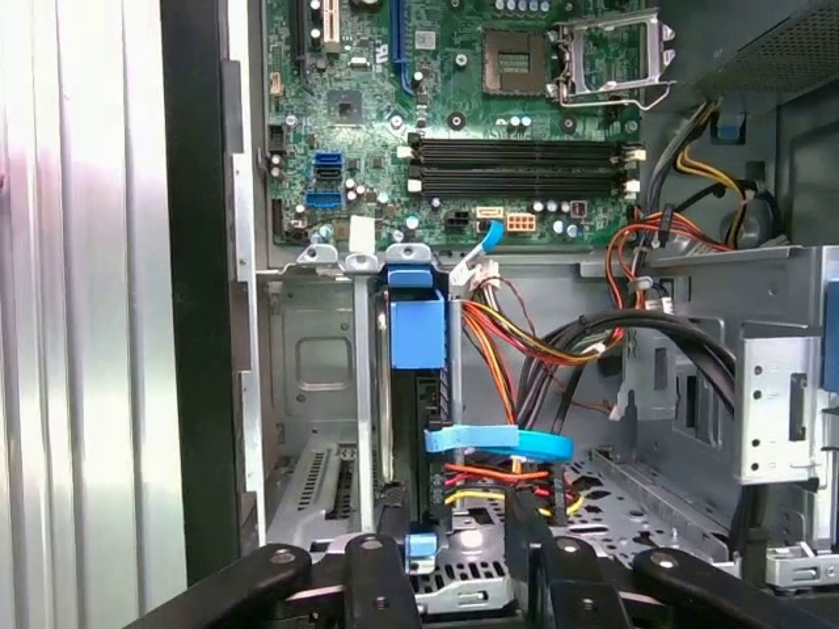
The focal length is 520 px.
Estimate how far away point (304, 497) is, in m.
0.264
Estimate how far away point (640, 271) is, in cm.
34.0
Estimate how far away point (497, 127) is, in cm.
34.1
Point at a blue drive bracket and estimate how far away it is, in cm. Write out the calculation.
Pixel: (831, 298)
Opposite edges: (830, 283), (830, 391)
Span in the image = 391 - 283 = 108 px
True span ≈ 4.4 cm
Depth = focal length × true span / span in the image = 520 × 4.4 / 108 = 21.2 cm
